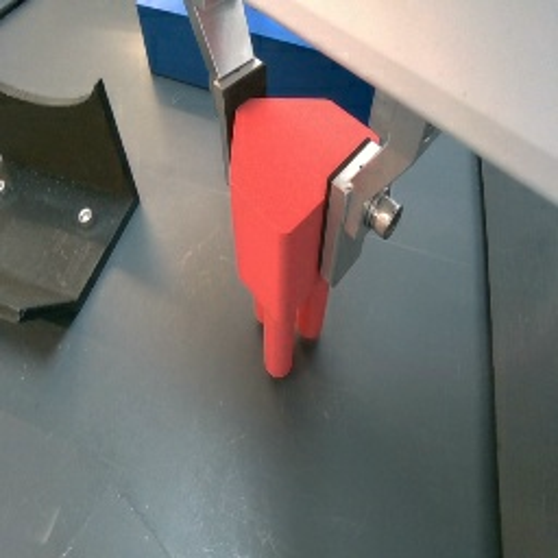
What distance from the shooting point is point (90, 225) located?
0.784ft

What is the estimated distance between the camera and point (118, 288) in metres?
0.224

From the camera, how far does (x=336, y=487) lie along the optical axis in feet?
0.562

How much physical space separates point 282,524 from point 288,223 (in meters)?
0.114

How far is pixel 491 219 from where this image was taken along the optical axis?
238 millimetres

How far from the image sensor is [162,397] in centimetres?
19.1

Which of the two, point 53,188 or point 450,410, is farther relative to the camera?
point 53,188

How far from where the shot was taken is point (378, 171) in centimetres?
10.7

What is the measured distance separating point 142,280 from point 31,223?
0.299 feet

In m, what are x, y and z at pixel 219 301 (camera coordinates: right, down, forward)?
(-0.035, 0.011, 0.220)

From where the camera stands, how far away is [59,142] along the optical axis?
9.25 inches

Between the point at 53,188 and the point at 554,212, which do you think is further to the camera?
the point at 53,188

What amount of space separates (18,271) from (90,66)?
0.661 ft

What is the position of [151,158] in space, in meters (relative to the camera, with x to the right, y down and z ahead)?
(-0.100, -0.075, 0.281)

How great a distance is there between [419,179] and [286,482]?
0.202m

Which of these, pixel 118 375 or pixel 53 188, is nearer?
pixel 118 375

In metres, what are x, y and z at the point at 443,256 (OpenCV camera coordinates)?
(0.120, -0.012, 0.237)

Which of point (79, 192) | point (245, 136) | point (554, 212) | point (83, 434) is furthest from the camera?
point (79, 192)

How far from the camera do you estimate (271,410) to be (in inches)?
7.42

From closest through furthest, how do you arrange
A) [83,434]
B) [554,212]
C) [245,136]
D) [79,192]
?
[245,136] → [83,434] → [554,212] → [79,192]

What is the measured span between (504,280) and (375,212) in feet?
0.478

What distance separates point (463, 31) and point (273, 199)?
69 millimetres

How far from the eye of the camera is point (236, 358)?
20.2 cm
